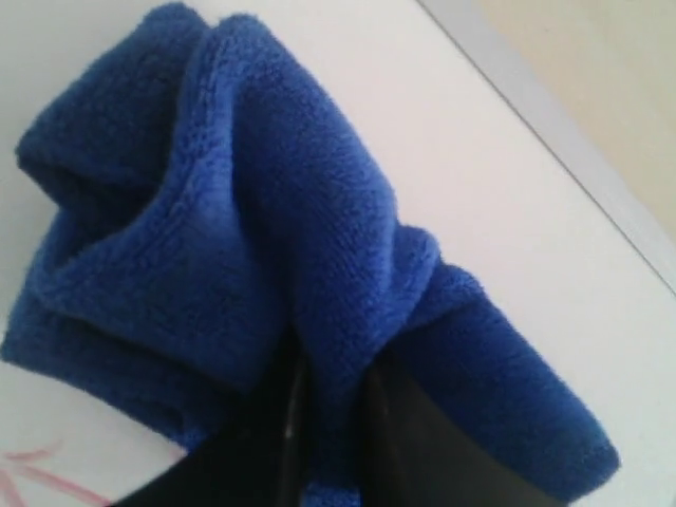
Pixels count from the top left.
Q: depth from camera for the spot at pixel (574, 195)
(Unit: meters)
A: ~0.184 metres
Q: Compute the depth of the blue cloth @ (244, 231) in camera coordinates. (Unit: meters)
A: ~0.096 metres
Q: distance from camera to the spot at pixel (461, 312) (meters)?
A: ~0.102 metres
